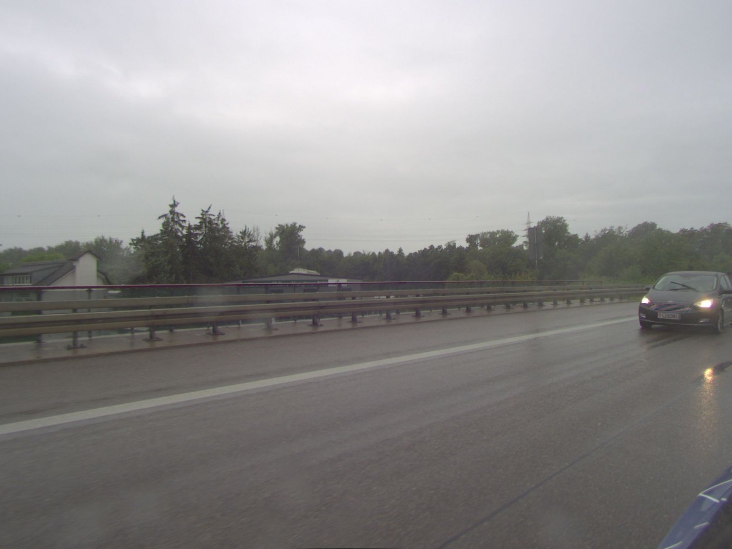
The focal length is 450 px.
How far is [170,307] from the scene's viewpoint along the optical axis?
9.96 metres

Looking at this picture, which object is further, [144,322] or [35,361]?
[144,322]

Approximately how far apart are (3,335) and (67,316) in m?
0.96

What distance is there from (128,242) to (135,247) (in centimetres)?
117

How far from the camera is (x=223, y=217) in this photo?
3033 inches

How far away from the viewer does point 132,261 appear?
154 feet

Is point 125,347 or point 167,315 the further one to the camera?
point 167,315

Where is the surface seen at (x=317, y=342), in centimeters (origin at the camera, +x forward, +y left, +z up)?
(898, 96, -129)

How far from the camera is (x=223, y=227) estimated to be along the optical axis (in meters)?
76.6

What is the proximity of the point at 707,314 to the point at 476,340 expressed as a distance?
656 cm

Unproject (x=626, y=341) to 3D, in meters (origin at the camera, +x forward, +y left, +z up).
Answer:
(9.81, -5.48, -1.36)

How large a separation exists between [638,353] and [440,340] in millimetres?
3577

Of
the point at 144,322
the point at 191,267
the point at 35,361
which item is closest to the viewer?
the point at 35,361

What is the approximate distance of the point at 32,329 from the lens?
7.21 metres

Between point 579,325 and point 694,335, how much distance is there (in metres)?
2.48

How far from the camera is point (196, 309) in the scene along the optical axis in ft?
29.9

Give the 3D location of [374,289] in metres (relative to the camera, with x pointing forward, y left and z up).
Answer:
(12.87, -0.25, -0.41)

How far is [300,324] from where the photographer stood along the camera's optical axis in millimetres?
11189

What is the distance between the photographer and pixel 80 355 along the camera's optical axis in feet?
23.8

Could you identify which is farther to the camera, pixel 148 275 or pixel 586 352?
pixel 148 275

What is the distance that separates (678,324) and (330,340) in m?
9.25

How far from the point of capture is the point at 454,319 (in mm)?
13611

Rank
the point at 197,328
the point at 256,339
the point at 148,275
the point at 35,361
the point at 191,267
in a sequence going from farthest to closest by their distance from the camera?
1. the point at 191,267
2. the point at 148,275
3. the point at 197,328
4. the point at 256,339
5. the point at 35,361
